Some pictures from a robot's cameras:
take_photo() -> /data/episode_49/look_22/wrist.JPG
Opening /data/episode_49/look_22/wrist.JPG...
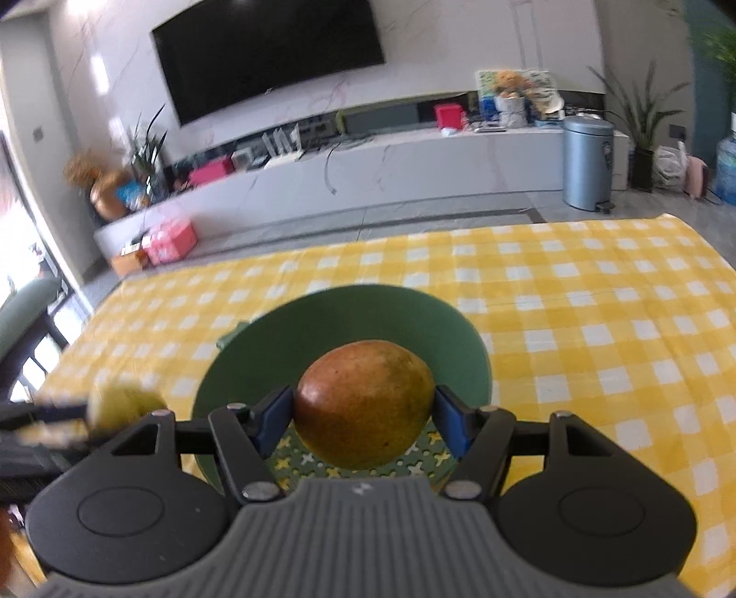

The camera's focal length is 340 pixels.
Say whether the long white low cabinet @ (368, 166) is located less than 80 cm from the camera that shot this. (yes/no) No.
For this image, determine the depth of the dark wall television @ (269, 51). 131 cm.
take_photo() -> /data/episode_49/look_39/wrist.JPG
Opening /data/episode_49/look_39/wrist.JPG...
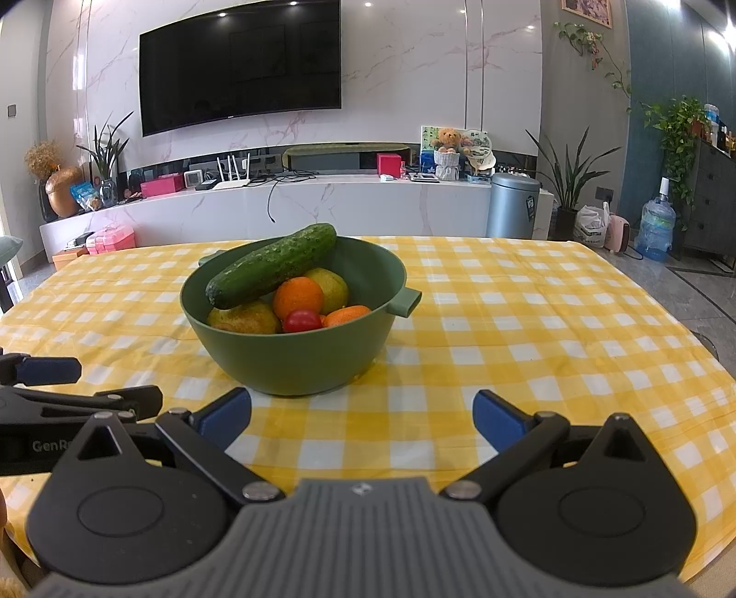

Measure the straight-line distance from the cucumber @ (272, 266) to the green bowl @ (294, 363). 10 cm.
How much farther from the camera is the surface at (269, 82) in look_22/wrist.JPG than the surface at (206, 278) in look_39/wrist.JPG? 112 cm.
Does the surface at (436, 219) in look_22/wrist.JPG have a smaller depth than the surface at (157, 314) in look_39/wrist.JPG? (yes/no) No.
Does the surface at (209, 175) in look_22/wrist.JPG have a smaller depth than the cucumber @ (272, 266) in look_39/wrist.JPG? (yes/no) No.
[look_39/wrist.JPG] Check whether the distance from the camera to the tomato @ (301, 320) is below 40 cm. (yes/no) Yes.
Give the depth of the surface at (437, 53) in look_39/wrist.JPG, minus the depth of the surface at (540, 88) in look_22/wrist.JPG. 20 cm.
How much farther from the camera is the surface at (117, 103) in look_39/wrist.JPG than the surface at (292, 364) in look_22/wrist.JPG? 117 cm.
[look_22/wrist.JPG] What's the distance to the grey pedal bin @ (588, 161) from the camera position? 111 cm.
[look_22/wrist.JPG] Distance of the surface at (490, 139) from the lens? 134 cm.
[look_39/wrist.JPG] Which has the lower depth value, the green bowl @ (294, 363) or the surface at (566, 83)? The green bowl @ (294, 363).
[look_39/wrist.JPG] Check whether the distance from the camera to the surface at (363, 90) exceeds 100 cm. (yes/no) Yes.
